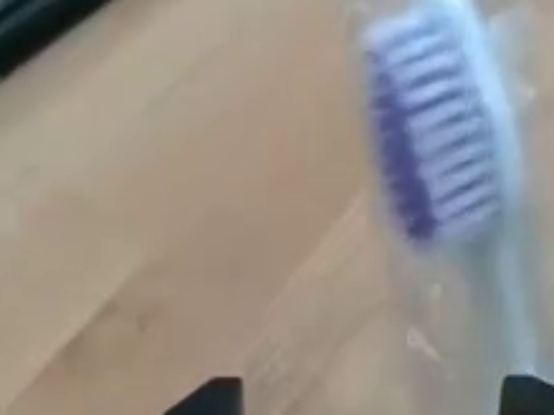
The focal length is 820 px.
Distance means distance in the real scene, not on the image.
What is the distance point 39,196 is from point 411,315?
0.476ft

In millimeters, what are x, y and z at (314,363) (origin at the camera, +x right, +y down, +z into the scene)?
(12, 51, 265)

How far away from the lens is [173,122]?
0.341 m

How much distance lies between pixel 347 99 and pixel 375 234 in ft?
0.244

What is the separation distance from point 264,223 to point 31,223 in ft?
0.279

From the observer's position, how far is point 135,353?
0.872 ft

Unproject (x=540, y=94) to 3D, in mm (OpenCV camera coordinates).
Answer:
(115, -49, 360)

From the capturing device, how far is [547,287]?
11.34 inches

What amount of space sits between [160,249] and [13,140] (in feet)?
0.273

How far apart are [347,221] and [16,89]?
6.03 inches

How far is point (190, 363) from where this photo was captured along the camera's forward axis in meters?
0.264

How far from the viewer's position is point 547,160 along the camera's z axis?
1.091ft

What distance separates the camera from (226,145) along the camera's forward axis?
33.3 cm

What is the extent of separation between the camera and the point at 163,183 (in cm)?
31.7

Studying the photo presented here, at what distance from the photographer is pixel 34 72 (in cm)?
35.9

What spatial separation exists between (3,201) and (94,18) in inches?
4.56

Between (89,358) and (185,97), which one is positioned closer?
(89,358)

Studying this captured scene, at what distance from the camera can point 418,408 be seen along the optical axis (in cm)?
25.5

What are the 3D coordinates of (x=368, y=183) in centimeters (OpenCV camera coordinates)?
(3.6, -0.9, 32.1)
